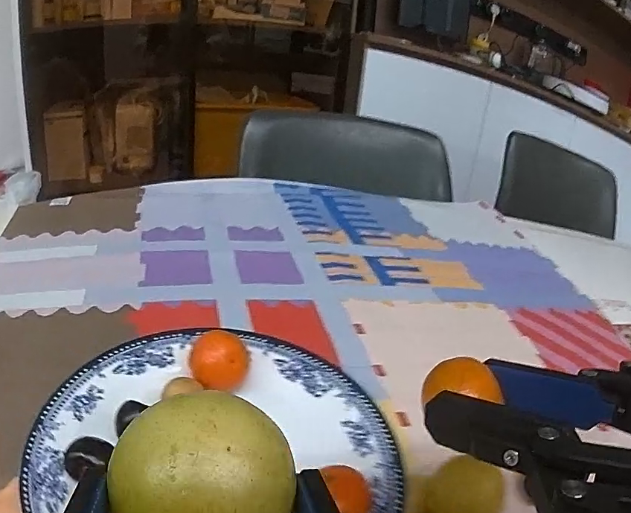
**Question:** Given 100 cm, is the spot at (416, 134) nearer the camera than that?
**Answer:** yes

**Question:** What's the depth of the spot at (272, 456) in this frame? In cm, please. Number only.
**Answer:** 9.2

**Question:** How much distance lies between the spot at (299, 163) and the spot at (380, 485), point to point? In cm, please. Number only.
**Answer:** 52.3

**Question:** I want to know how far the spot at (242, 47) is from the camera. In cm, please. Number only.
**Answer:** 124.6

